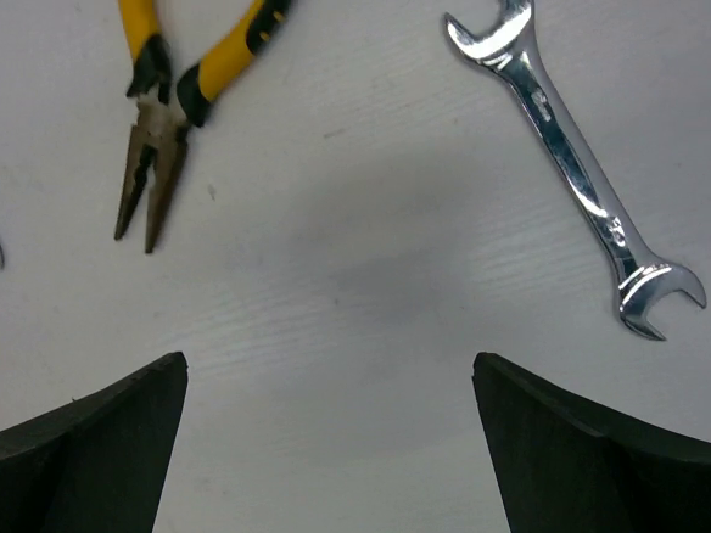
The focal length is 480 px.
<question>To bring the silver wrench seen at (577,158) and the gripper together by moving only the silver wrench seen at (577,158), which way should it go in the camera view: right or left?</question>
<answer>Left</answer>
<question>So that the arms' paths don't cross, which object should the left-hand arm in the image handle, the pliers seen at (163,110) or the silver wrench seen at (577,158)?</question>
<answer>The pliers</answer>
